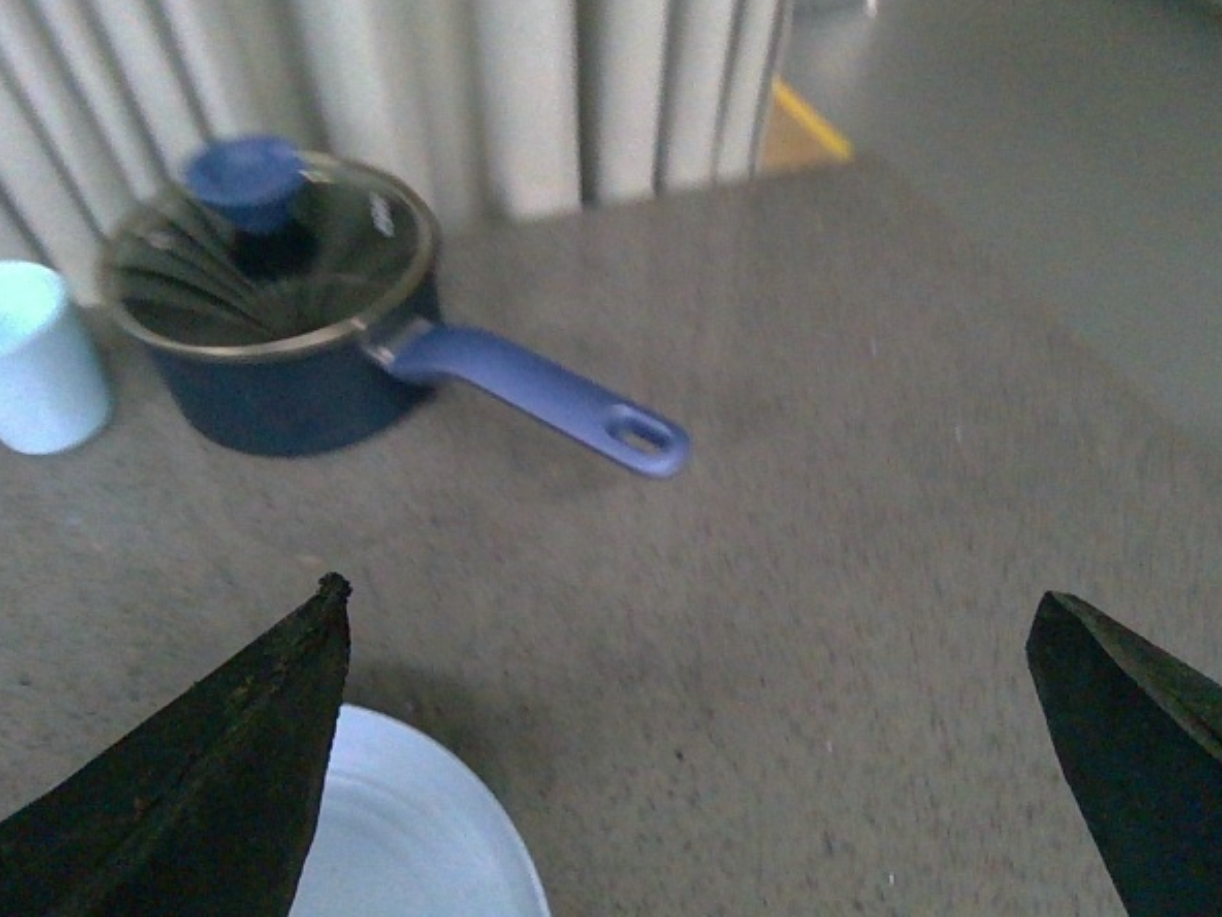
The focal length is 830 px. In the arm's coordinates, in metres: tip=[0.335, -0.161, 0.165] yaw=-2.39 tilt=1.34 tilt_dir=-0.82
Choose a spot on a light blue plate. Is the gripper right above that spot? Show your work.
Light blue plate: pixel (413, 835)
Going straight down, the gripper lands: below the picture
Gap right in the picture: about -0.083 m
Gap up in the picture: about 0.064 m
Picture right, in the arm's axes = (cos(yaw), sin(yaw)) = (cos(-2.39), sin(-2.39)) = (-0.731, -0.683)
Picture up, in the arm's axes = (-sin(yaw), cos(yaw)) = (0.683, -0.731)
Move = gap right * picture right + gap up * picture up = -0.083 * (-0.731, -0.683) + 0.064 * (0.683, -0.731) = (0.104, 0.010) m
Target = tip + move = (0.335, -0.161) + (0.104, 0.010) = (0.439, -0.151) m
Length of the move = sqrt(0.104^2 + 0.010^2) = 0.104 m
Lined up (within 0.02 m)? 0.104 >= 0.02, so no
